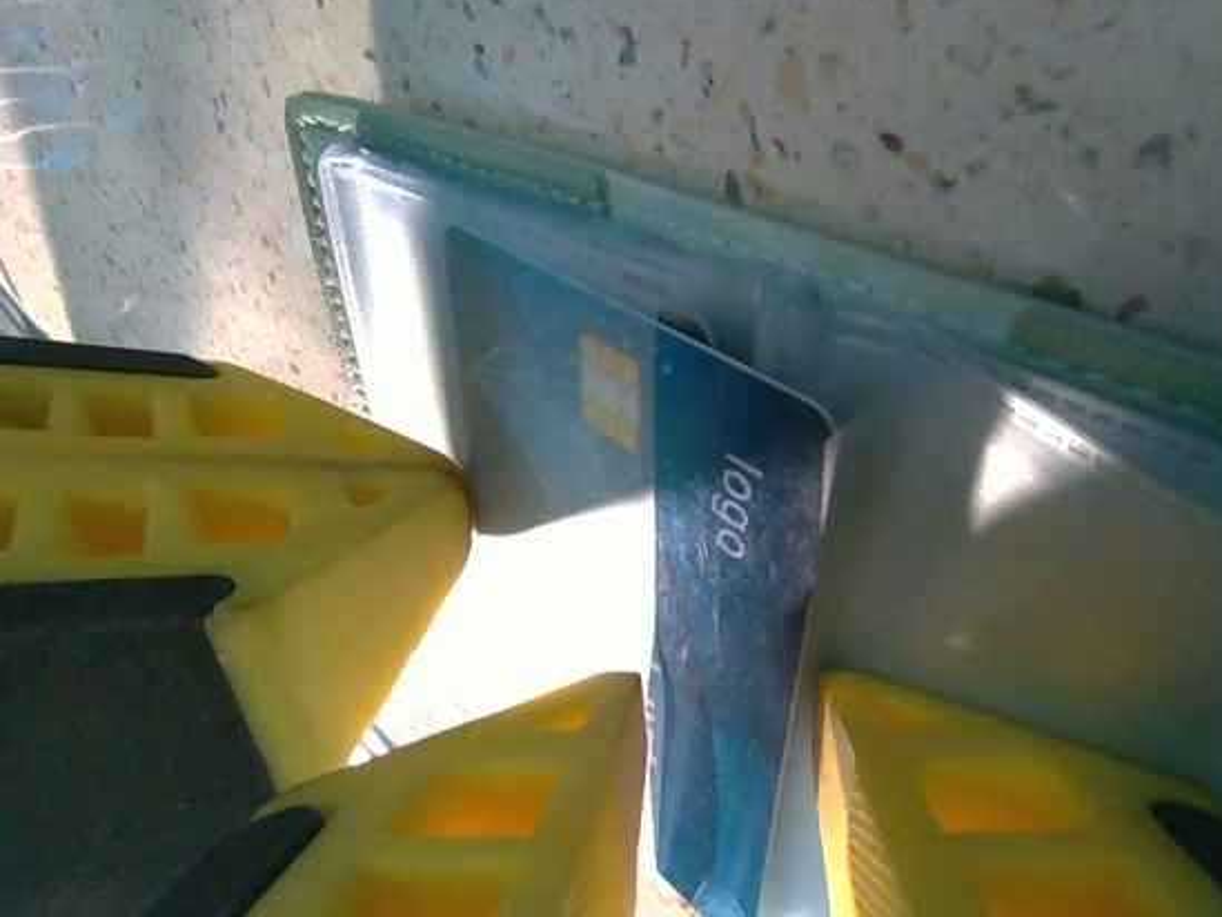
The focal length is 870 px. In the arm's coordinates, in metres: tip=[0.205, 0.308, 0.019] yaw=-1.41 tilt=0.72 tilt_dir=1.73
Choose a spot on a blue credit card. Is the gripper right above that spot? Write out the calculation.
Blue credit card: at (735, 517)
Spot straight below the gripper: (754, 692)
Error right in the image ≈ -0.003 m
Error up in the image ≈ 0.022 m
Image right, in the arm's axes = (cos(yaw), sin(yaw)) = (cos(-1.41), sin(-1.41)) = (0.160, -0.987)
Image up, in the arm's axes = (-sin(yaw), cos(yaw)) = (0.987, 0.160)
Move = error right × image right + error up × image up = -0.003 × (0.160, -0.987) + 0.022 × (0.987, 0.160) = (0.021, 0.006) m
New position = tip + move = (0.205, 0.308) + (0.021, 0.006) = (0.226, 0.314) m
Length of the move = √(0.021² + 0.006²) = 0.022 m
Lined up (within 0.02 m)? 0.022 ≥ 0.02, so no
